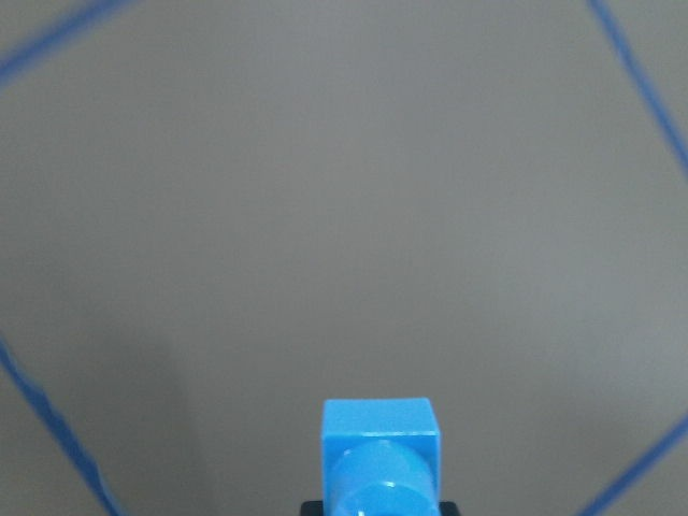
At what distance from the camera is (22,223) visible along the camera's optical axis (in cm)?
26.6

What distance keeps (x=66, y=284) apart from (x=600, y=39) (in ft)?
1.154

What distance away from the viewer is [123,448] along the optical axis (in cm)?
27.3

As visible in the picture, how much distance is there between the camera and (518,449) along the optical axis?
0.306 m

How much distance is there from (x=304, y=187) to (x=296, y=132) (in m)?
0.032

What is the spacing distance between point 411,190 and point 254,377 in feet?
0.466

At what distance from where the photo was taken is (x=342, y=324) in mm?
291

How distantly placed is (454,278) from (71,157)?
22.6cm

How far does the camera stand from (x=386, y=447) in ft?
0.439

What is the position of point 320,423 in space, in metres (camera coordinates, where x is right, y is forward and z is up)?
(-0.014, 0.287, -0.093)

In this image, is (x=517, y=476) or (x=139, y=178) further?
(x=517, y=476)

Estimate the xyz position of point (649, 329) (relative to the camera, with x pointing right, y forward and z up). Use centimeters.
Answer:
(19.6, 32.0, -4.4)

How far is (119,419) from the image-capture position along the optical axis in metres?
0.273

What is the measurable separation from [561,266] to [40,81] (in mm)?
318

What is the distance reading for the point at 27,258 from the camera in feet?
0.874

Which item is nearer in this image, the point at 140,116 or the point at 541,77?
the point at 140,116

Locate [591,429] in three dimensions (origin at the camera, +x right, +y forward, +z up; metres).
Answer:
(0.155, 0.313, -0.106)

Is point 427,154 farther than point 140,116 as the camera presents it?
Yes

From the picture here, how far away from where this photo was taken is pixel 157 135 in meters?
0.277

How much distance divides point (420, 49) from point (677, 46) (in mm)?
175

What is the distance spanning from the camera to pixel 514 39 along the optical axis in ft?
1.011
